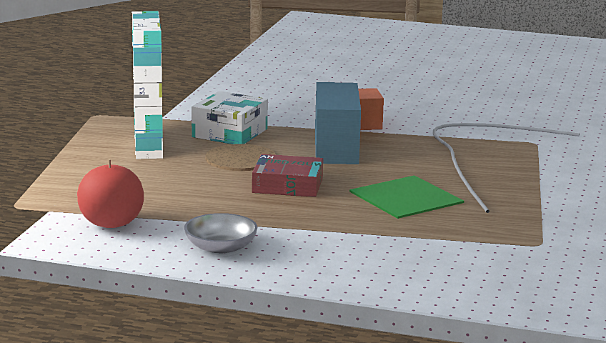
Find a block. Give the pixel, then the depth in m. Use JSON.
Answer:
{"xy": [337, 123], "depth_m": 1.919}

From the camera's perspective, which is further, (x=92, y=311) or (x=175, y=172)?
(x=92, y=311)

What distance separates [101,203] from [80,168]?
23.9 centimetres

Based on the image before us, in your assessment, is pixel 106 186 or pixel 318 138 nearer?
pixel 106 186

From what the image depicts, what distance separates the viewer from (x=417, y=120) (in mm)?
2122

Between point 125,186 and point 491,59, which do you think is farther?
point 491,59

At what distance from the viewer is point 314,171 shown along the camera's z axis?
1.830 metres

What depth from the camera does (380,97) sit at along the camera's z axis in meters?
2.064

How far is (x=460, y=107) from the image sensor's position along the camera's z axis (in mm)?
2184

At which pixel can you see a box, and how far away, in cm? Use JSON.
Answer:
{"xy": [229, 118], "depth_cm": 199.2}

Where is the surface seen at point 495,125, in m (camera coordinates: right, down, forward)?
(0.281, -0.067, 2.096)

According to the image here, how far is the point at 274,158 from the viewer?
1.871 meters

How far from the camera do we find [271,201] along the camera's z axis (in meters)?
1.808

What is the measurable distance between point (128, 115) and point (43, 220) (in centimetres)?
274.8

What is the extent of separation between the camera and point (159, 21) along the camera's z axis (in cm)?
192.7

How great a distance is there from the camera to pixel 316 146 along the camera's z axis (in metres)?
1.939

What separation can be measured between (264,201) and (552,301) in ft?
1.378

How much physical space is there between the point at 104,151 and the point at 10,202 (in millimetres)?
1875

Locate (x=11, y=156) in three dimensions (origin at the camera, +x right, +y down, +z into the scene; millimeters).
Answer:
(-831, -44, 4100)
